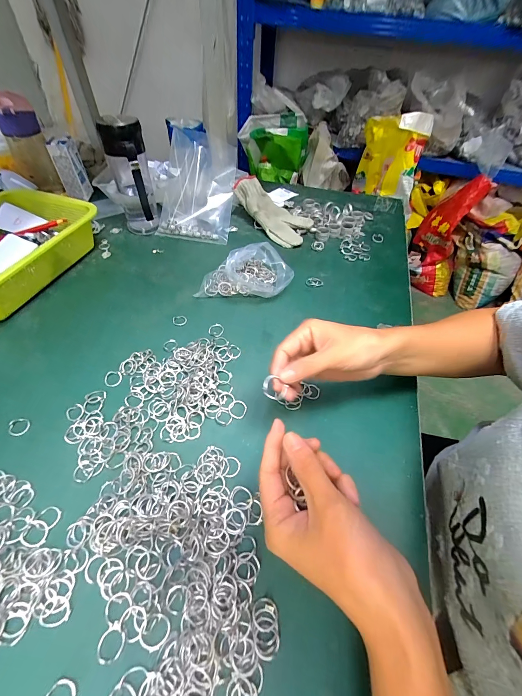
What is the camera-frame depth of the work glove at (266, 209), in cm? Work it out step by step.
Opposite edges: (234, 188), (302, 241)
Actual span across the view ~ 18.1 cm
Span in pixels = sqrt((302 - 234)**2 + (241 - 188)**2) = 86 px
Focal length ~ 290 px
Distance from the camera = focal length * actual span / span in pixels = 290 * 18.1 / 86 = 61.0 cm
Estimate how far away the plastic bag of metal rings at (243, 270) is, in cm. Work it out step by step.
Opposite edges: (204, 276), (293, 277)
Actual span across the view ~ 14.2 cm
Span in pixels = sqrt((293 - 204)**2 + (277 - 276)**2) = 89 px
Distance from the camera = focal length * actual span / span in pixels = 290 * 14.2 / 89 = 46.3 cm
